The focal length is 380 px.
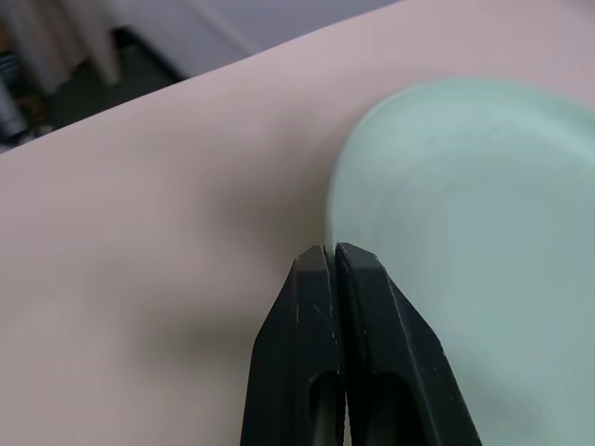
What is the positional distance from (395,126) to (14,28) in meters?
0.979

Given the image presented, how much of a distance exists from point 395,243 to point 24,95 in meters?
1.040

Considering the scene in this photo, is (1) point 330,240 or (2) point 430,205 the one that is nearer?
(1) point 330,240

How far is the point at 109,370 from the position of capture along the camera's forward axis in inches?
4.37

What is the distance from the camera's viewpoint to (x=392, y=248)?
0.428 ft

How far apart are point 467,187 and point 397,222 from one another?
0.042 metres

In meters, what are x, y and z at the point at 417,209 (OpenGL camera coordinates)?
(0.046, 0.005, -0.142)

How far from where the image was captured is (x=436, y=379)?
0.197 feet

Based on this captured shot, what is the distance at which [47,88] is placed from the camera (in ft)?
2.891

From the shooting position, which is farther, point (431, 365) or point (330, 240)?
point (330, 240)

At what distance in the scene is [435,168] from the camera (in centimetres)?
15.5

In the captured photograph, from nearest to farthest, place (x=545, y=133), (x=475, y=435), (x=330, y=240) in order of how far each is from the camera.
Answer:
(x=475, y=435) → (x=330, y=240) → (x=545, y=133)

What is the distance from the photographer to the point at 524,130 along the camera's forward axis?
0.576ft

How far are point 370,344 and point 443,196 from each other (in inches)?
4.05

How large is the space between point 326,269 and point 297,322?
0.016 m

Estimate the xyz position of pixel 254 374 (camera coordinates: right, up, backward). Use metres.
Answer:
(-0.007, -0.025, -0.062)

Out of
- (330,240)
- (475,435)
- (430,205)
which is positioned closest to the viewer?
(475,435)

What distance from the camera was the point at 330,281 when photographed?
75 mm

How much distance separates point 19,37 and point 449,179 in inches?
39.38

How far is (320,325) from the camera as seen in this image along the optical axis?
0.216 ft

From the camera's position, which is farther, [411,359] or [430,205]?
[430,205]

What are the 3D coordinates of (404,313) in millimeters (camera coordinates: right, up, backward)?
(20, -17, -69)

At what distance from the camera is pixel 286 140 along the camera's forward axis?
17.8cm
